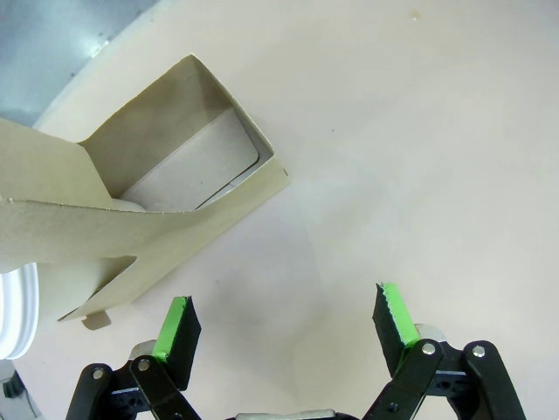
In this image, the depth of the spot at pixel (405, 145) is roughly 23.7 centimetres.
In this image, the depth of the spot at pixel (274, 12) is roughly 26.4 centimetres.
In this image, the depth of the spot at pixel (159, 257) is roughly 21.1 centimetres.
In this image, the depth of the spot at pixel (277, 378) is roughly 23.8 centimetres.
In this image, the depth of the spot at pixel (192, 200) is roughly 25.9 centimetres.
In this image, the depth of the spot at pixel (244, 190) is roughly 19.7 centimetres.
